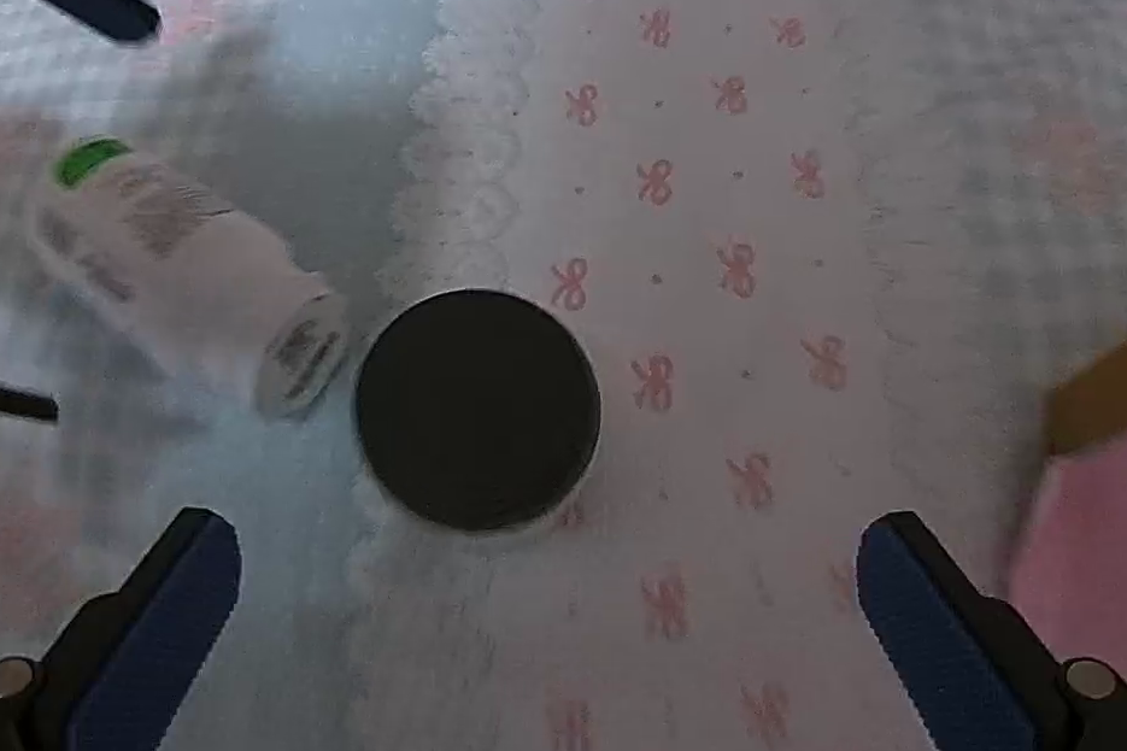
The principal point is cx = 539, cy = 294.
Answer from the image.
1. Where in 3D space is the black-lidded upright jar, relative to the camera? Use the camera axes x right, y up, z backward and give the answer in mm.
(-14, -21, -152)
